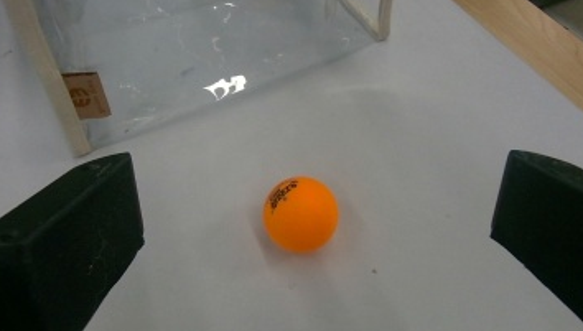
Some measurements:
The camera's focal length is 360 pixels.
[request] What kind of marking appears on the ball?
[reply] Dark printed lettering
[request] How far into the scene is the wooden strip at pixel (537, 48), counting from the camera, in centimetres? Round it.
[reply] 32 cm
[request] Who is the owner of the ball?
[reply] The photo does not show who owns the ball, so this cannot be determined.
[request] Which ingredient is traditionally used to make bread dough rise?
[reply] Yeast
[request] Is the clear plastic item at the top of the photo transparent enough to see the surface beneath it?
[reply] Yes, it is.
